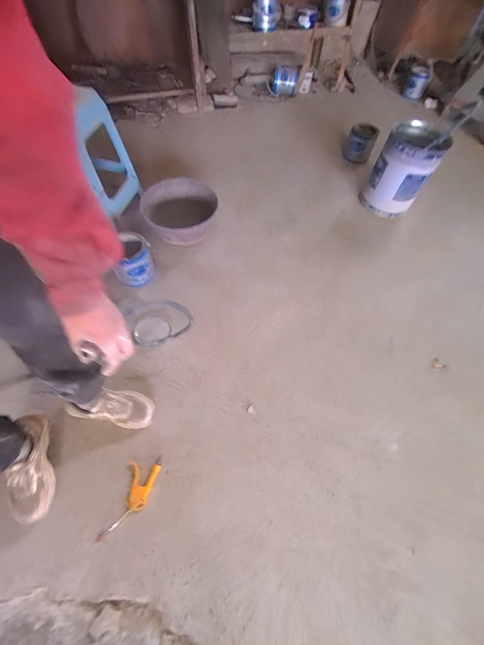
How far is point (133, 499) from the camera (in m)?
0.794
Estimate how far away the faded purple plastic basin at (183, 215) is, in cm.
127.9
